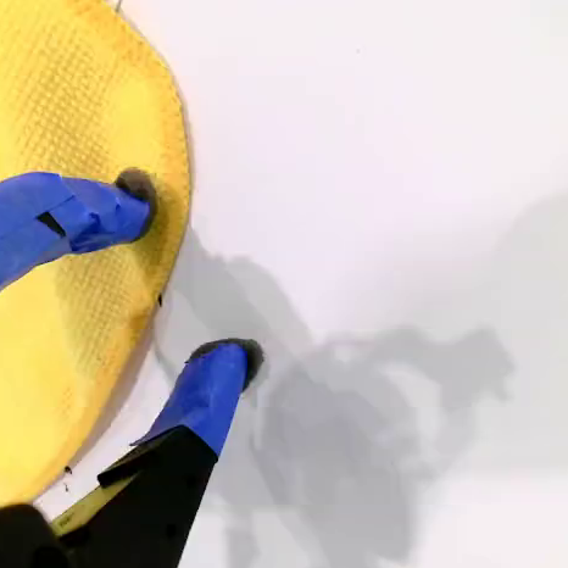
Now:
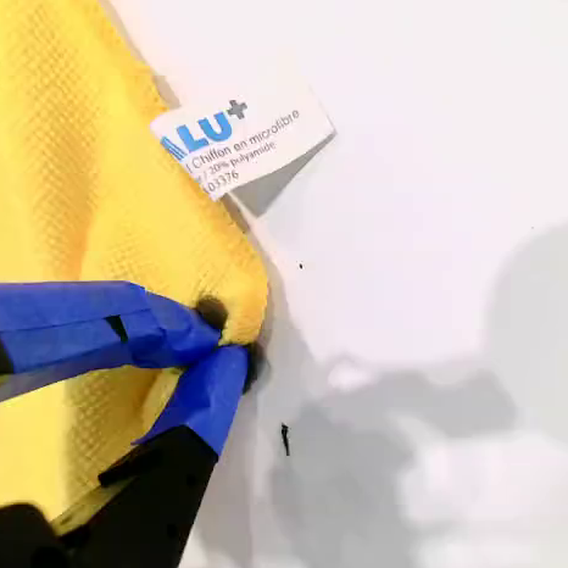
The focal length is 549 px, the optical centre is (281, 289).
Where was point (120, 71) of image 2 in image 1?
out of view
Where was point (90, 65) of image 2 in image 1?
out of view
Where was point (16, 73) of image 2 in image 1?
out of view
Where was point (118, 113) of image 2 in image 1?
out of view
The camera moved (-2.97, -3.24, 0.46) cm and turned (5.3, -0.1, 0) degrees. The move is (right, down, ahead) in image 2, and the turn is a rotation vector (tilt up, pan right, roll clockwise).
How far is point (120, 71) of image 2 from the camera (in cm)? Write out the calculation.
Same point in image 1: out of view, so can't triangulate
Estimated depth: about 15.9 cm
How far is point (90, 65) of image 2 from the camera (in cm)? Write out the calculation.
Same point in image 1: out of view, so can't triangulate
Estimated depth: about 15.9 cm
